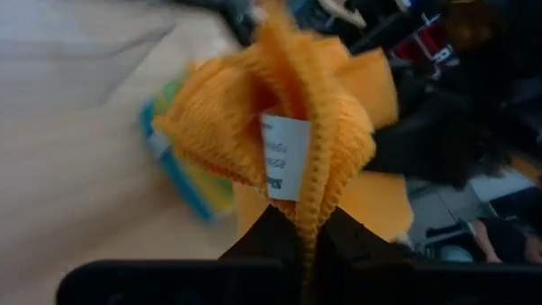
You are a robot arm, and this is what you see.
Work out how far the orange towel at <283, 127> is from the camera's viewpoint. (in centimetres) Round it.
about 8 centimetres
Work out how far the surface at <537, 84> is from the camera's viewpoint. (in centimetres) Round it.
about 16 centimetres
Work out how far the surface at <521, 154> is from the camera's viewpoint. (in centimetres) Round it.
about 15 centimetres
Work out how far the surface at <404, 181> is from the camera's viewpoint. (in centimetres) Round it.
about 21 centimetres
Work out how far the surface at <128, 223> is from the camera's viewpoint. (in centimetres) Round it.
about 25 centimetres
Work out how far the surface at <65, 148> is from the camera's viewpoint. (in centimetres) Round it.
about 24 centimetres
